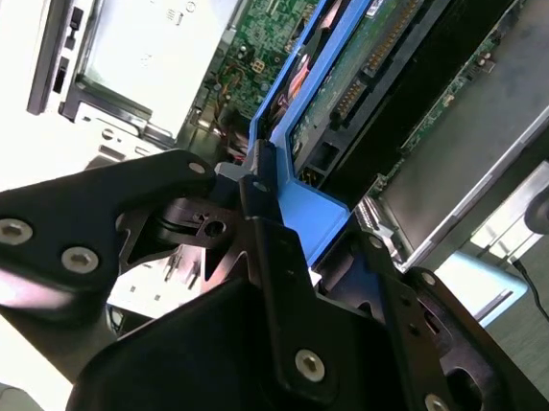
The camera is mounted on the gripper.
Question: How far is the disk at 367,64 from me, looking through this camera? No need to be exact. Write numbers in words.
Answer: Five inches.

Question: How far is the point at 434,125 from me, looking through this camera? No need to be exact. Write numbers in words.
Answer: Seventeen inches.

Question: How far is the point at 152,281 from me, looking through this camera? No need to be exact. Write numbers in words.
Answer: Twenty-three inches.

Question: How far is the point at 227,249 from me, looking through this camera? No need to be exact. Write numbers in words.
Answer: Five inches.

